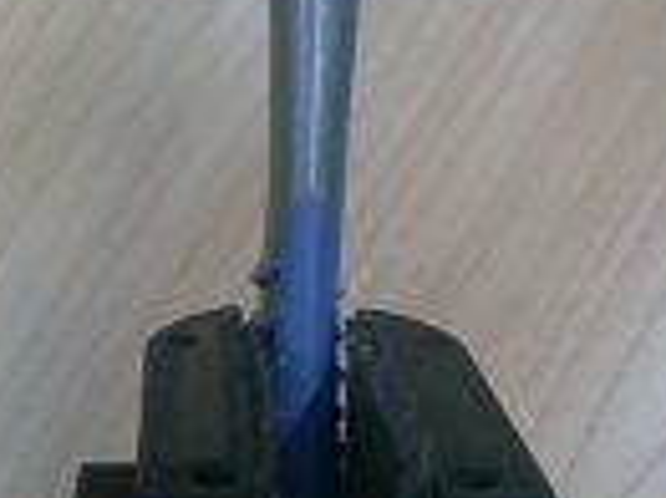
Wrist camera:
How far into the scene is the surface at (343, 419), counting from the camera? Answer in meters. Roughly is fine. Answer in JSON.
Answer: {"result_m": 0.10}
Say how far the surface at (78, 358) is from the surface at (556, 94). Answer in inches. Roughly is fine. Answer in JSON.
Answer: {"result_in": 4}
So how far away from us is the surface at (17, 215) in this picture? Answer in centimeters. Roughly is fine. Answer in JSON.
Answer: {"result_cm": 20}
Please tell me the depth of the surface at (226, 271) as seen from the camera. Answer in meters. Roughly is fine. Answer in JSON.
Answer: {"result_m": 0.19}
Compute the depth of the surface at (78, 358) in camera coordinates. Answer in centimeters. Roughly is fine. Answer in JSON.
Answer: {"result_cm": 19}
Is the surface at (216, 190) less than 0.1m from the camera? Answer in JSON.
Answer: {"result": false}
